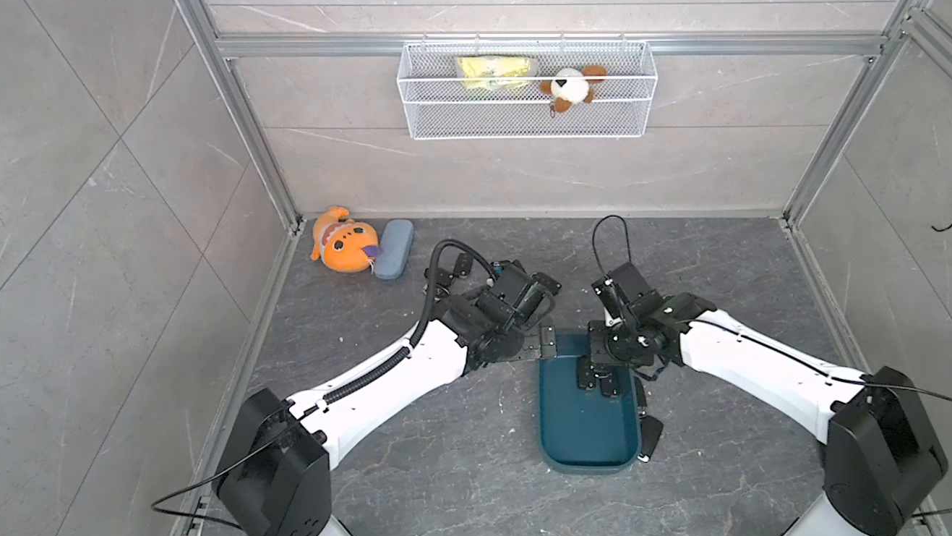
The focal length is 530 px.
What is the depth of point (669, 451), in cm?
88.2
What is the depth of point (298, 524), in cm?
44.6
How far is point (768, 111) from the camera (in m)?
1.059
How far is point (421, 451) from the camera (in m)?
0.889
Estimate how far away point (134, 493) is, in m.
0.781
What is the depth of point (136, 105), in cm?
77.5
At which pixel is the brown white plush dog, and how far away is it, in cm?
(567, 87), 87.2 cm
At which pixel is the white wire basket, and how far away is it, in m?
(562, 89), 0.873 m
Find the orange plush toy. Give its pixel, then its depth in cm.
(342, 243), 107.0 cm
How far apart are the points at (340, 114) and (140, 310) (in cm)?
50.8
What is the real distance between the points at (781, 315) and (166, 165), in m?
1.147
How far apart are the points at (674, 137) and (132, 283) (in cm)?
99.8
